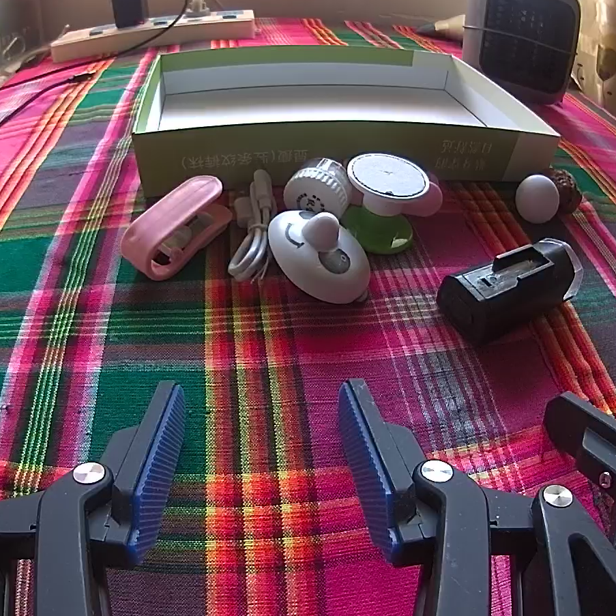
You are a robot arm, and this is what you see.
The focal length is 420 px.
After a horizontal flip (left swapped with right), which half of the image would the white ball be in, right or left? Left
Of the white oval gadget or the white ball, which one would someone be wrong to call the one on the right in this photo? The white oval gadget
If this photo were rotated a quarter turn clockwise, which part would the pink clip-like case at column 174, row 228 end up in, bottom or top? Top
